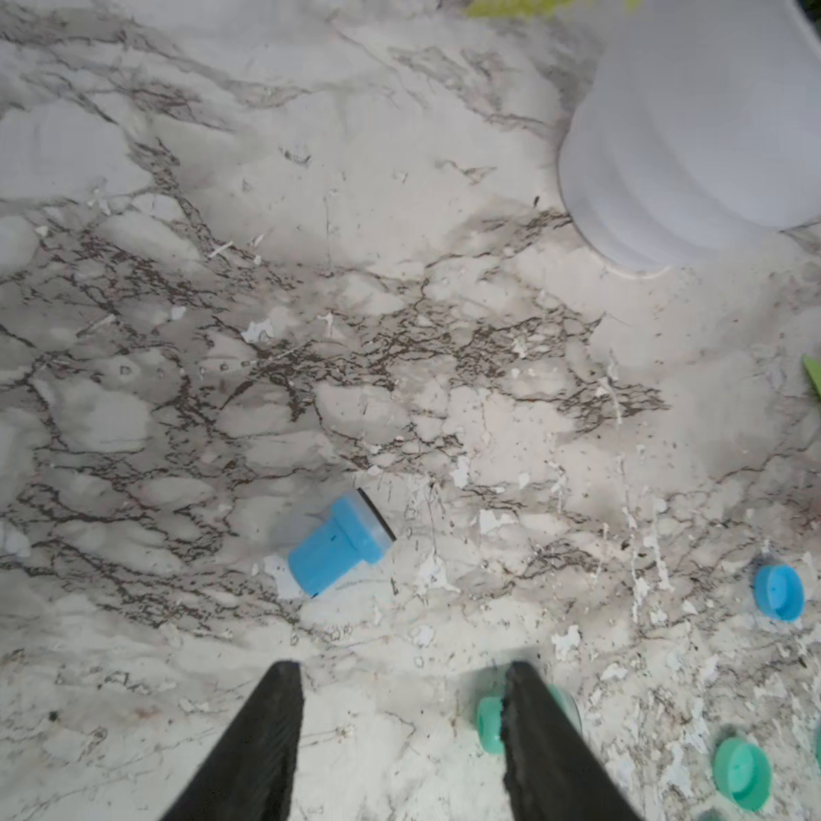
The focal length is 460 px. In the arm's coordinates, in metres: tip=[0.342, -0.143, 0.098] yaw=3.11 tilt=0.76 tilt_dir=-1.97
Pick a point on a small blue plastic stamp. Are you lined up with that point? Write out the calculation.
Small blue plastic stamp: at (356, 537)
Going straight down, the gripper lands at: (322, 613)
Gap right in the picture ~ 0.007 m
Gap up in the picture ~ 0.026 m
Picture right, in the arm's axes = (cos(yaw), sin(yaw)) = (cos(3.11), sin(3.11)) = (-1.000, 0.032)
Picture up, in the arm's axes = (-sin(yaw), cos(yaw)) = (-0.032, -1.000)
Move = gap right * picture right + gap up * picture up = 0.007 * (-1.000, 0.032) + 0.026 * (-0.032, -1.000) = (-0.008, -0.026) m
Target = tip + move = (0.342, -0.143) + (-0.008, -0.026) = (0.334, -0.169) m
Distance to move = sqrt((-0.008)**2 + (-0.026)**2) = 0.027 m
Lined up (within 0.02 m)? 0.027 >= 0.02, so no
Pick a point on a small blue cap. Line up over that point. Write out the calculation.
Small blue cap: at (780, 591)
Going straight down, the gripper lands at: (322, 613)
Gap right in the picture ~ 0.239 m
Gap up in the picture ~ 0.001 m
Picture right, in the arm's axes = (cos(yaw), sin(yaw)) = (cos(3.11), sin(3.11)) = (-1.000, 0.032)
Picture up, in the arm's axes = (-sin(yaw), cos(yaw)) = (-0.032, -1.000)
Move = gap right * picture right + gap up * picture up = 0.239 * (-1.000, 0.032) + 0.001 * (-0.032, -1.000) = (-0.239, 0.007) m
Target = tip + move = (0.342, -0.143) + (-0.239, 0.007) = (0.103, -0.136) m
Distance to move = sqrt((-0.239)**2 + 0.007**2) = 0.239 m
Lined up before the move (within 0.02 m)? 0.239 >= 0.02, so no
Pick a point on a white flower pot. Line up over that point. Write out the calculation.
White flower pot: at (725, 135)
Going straight down, the gripper lands at: (322, 613)
Gap right in the picture ~ 0.118 m
Gap up in the picture ~ 0.154 m
Picture right, in the arm's axes = (cos(yaw), sin(yaw)) = (cos(3.11), sin(3.11)) = (-1.000, 0.032)
Picture up, in the arm's axes = (-sin(yaw), cos(yaw)) = (-0.032, -1.000)
Move = gap right * picture right + gap up * picture up = 0.118 * (-1.000, 0.032) + 0.154 * (-0.032, -1.000) = (-0.123, -0.150) m
Target = tip + move = (0.342, -0.143) + (-0.123, -0.150) = (0.219, -0.293) m
Distance to move = sqrt((-0.123)**2 + (-0.150)**2) = 0.194 m
Lined up before the move (within 0.02 m)? 0.194 >= 0.02, so no
